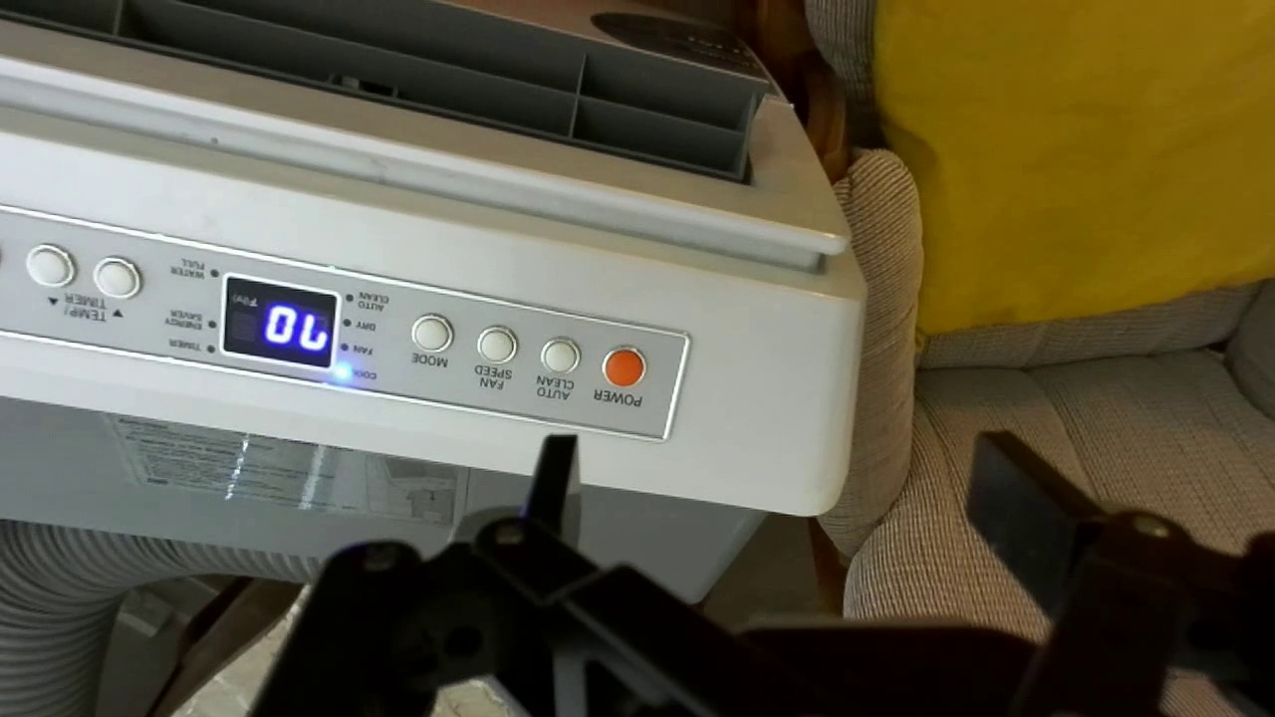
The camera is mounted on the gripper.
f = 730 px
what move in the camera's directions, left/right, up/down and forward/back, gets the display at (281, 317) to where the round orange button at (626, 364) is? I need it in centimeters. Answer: 13.3 cm to the right, then 1.9 cm down, then 2.0 cm forward
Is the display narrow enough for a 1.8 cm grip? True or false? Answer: false
